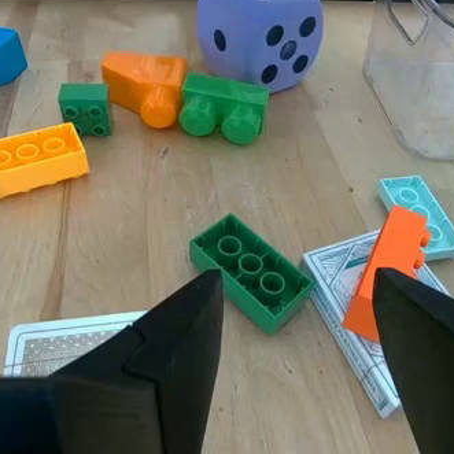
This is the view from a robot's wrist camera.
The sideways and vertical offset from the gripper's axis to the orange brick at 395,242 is 6 centimeters right and 4 centimeters down.
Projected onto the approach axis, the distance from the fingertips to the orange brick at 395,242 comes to 10 centimeters.
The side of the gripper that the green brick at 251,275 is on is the left.
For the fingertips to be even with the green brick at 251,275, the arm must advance 11 centimeters.
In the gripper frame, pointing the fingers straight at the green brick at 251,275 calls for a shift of 1 centimeter left and 6 centimeters down.
